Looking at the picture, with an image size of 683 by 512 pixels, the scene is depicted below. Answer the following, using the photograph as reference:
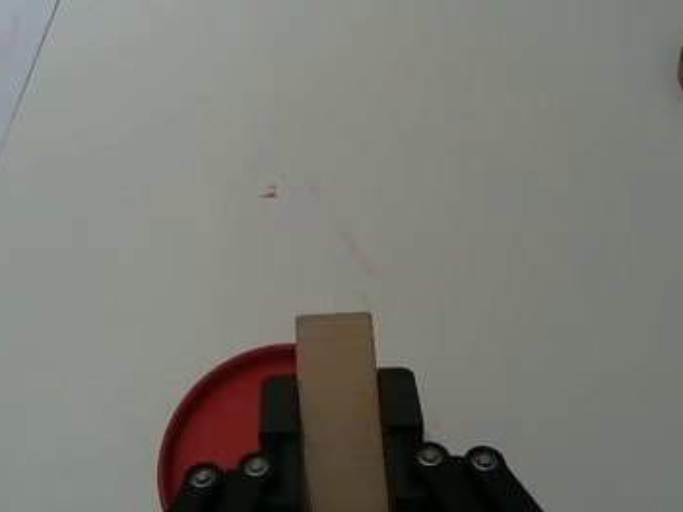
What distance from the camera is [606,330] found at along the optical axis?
0.741ft

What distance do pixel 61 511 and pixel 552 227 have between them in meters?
0.166

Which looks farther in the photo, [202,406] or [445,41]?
[445,41]

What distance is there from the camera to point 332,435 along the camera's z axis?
16.2 cm

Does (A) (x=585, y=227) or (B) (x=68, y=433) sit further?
(A) (x=585, y=227)

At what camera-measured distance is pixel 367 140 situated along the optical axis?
27.3 cm

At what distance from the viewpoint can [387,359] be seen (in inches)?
8.72

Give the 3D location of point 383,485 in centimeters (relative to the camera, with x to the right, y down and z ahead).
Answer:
(0.8, 4.6, 15.7)

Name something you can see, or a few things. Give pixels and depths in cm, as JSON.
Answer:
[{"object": "tan wooden stamp", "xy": [342, 421], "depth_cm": 16.4}]

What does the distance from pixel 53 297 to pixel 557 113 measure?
186 millimetres

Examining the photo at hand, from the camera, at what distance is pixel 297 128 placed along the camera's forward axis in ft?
0.907

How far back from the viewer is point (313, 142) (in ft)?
0.894

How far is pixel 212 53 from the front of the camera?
301 millimetres

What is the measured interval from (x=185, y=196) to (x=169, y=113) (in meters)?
0.042

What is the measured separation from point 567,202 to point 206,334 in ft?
0.410

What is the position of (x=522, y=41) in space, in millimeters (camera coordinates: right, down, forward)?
(72, -86, 303)

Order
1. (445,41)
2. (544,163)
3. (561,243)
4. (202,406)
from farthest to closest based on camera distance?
(445,41), (544,163), (561,243), (202,406)

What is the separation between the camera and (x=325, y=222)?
9.91 inches
